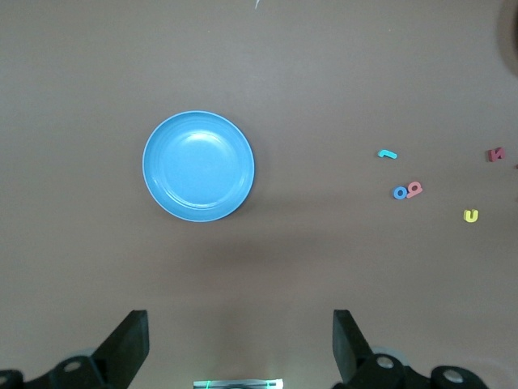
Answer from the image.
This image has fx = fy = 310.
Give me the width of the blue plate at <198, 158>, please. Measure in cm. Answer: about 19.6 centimetres
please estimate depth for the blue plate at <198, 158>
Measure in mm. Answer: about 568 millimetres
